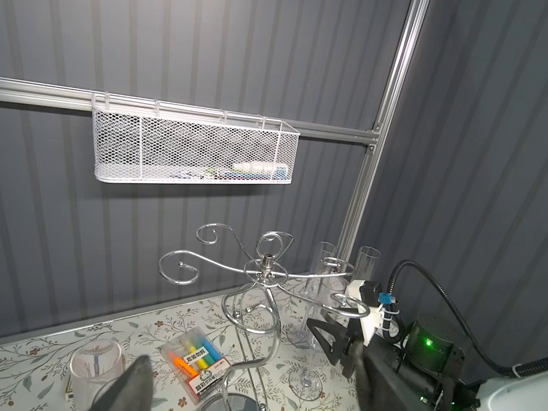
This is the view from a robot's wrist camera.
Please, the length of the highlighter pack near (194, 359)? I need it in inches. 5.6 in
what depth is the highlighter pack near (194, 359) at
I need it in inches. 22.4 in
